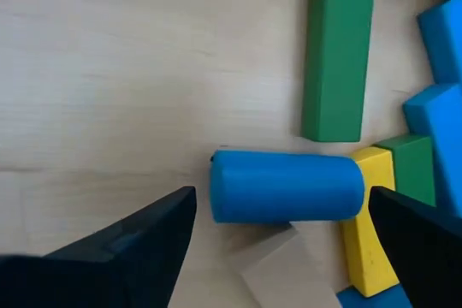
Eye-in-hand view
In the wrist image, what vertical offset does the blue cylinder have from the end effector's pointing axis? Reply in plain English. Looks like 5 millimeters up.
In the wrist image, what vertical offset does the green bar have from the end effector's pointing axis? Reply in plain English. Looks like 47 millimeters up.
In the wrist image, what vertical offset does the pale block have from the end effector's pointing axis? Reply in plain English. Looks like 29 millimeters down.
